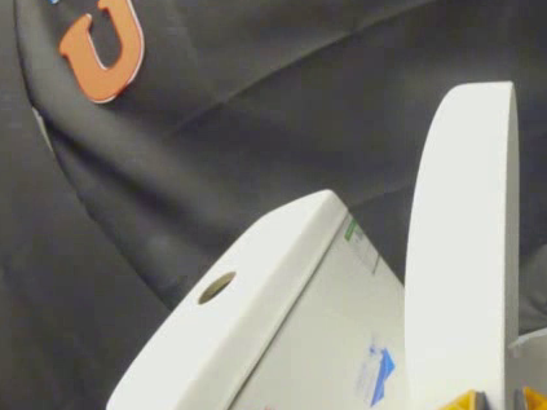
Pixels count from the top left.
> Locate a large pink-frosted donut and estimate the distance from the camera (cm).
I can't spot any large pink-frosted donut.
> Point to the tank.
(242, 327)
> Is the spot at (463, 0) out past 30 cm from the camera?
Yes.
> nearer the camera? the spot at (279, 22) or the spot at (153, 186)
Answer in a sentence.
Of the spot at (279, 22) and the spot at (153, 186), the camera is closer to the spot at (279, 22).
